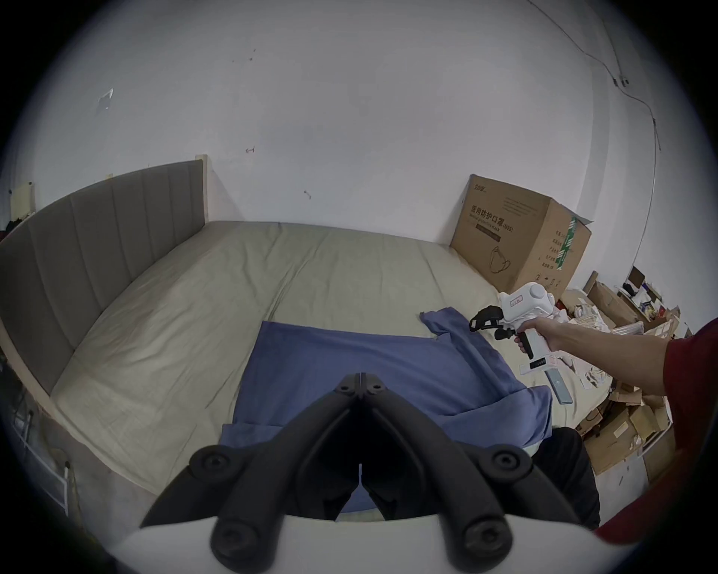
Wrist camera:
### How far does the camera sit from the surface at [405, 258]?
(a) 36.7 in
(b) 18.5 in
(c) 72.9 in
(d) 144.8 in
a

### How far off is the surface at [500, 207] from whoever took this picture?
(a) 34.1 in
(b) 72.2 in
a

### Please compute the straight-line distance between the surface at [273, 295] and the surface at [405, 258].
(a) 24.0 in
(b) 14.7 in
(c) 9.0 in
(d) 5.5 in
a

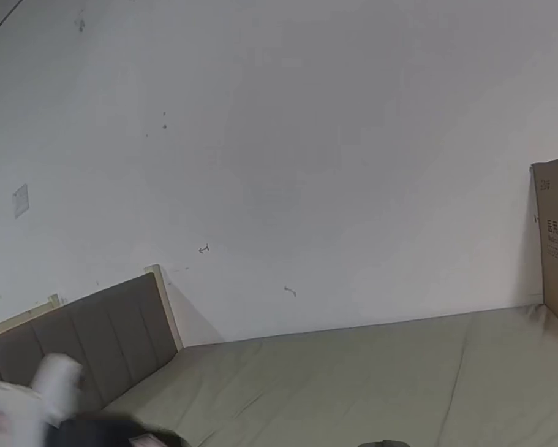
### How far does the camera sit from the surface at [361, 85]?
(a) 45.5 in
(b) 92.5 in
a

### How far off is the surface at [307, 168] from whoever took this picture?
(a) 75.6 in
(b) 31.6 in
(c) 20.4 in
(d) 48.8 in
d

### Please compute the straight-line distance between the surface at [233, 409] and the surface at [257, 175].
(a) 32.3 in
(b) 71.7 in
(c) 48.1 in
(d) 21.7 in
a

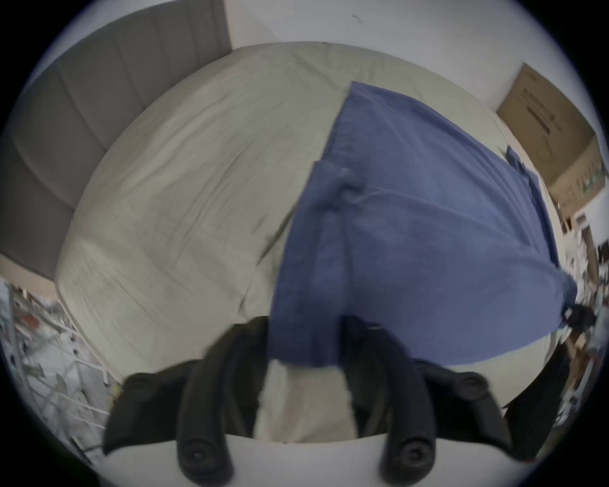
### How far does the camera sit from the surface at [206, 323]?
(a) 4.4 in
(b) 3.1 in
a

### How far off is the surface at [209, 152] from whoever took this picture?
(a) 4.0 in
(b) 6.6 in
b

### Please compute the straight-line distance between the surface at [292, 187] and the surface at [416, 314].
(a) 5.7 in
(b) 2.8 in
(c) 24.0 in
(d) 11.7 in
a

